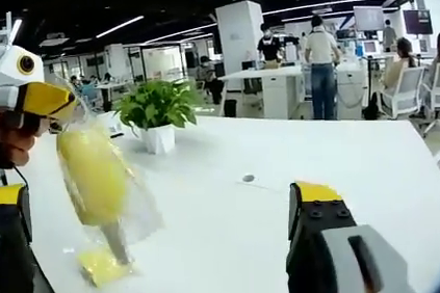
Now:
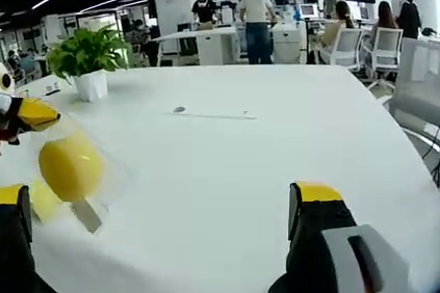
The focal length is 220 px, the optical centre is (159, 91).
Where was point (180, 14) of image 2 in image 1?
[245, 50]
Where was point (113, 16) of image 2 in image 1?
[178, 48]
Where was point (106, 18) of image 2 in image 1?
[170, 50]
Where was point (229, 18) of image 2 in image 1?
[292, 55]
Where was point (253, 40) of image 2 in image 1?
[318, 83]
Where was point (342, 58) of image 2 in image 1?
[404, 100]
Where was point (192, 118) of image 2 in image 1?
[261, 192]
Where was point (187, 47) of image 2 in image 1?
[252, 86]
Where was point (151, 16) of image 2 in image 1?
[216, 51]
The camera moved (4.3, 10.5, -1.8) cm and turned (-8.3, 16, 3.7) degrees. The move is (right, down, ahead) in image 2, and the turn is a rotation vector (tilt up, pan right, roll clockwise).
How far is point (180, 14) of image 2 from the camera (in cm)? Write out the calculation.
Match in image 1: (245, 50)
Lens distortion: too large to triangulate
Depth by eye ≈ 563.5 cm
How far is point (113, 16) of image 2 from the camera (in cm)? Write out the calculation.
Match in image 1: (178, 48)
Lens distortion: too large to triangulate
Depth by eye ≈ 583.8 cm
